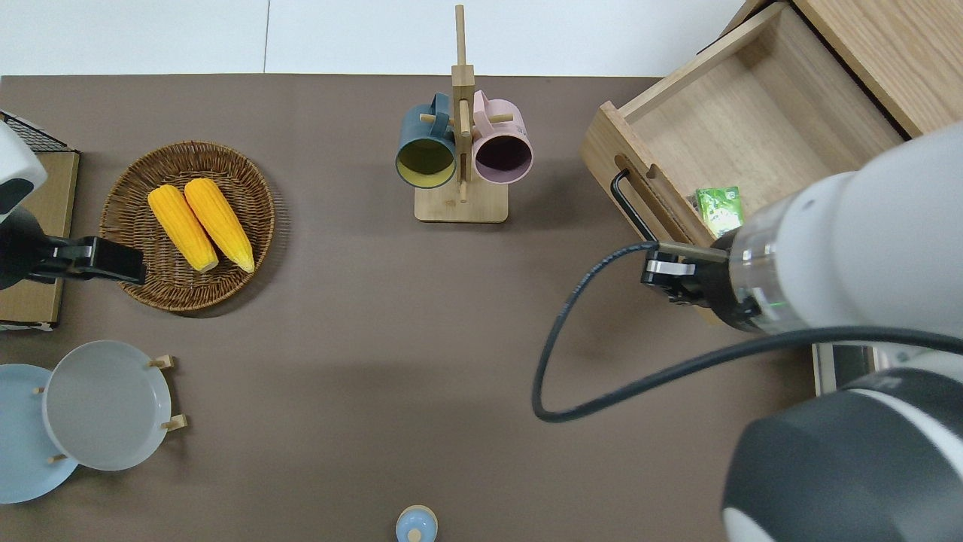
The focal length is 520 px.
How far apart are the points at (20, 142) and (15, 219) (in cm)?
6.9
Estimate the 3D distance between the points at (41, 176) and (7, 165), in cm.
1.9
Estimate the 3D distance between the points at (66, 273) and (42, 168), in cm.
12.7
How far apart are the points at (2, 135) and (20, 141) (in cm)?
0.9
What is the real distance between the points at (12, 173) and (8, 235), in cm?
6.4
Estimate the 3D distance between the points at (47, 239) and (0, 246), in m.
0.042
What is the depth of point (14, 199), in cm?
35.9
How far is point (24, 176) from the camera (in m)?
0.352
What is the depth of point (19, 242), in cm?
39.4
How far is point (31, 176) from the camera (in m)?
0.355
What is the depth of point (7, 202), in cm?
35.6
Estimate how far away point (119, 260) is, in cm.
45.7
